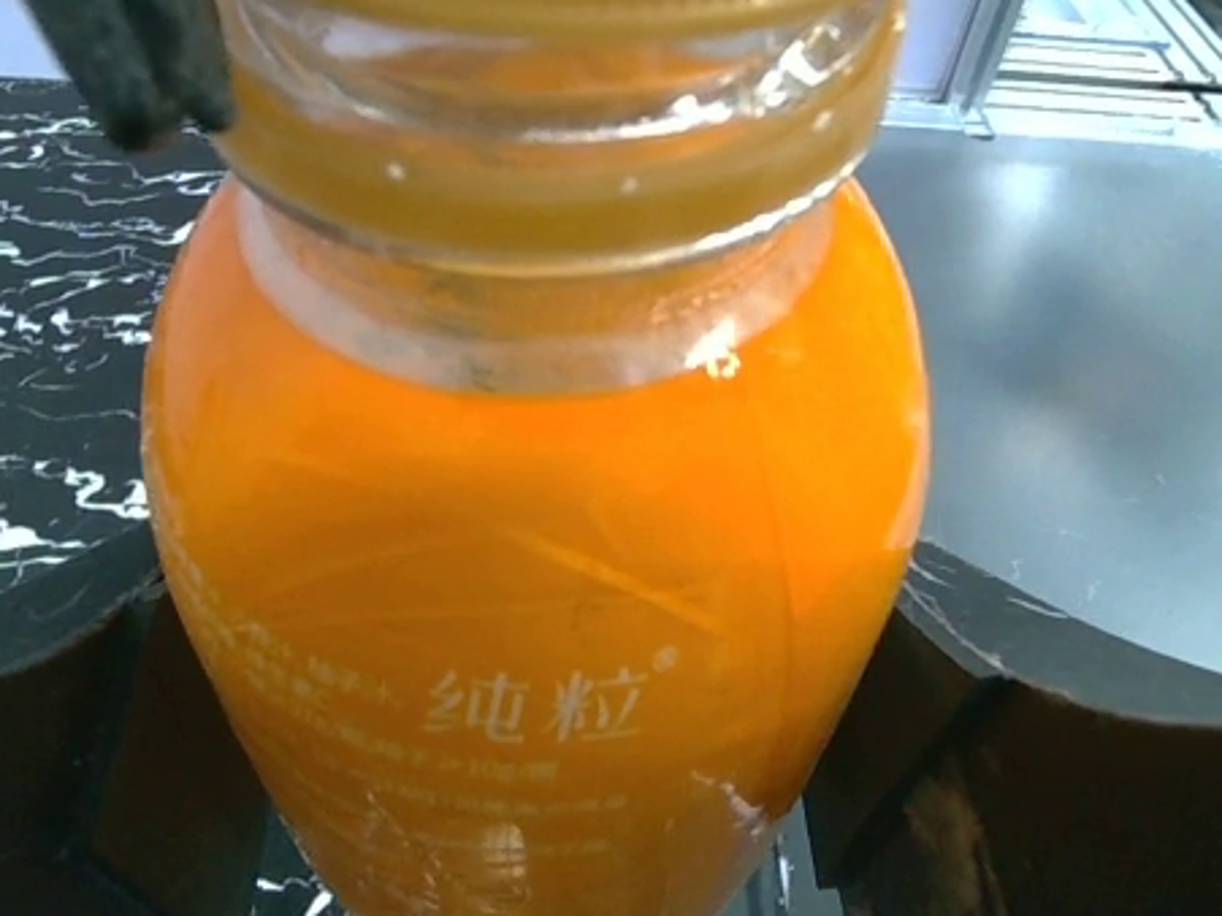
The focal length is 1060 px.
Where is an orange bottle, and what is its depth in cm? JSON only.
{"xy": [540, 405], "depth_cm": 6.4}
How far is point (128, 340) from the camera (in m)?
0.617
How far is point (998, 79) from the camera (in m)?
0.897
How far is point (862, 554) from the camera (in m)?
0.075
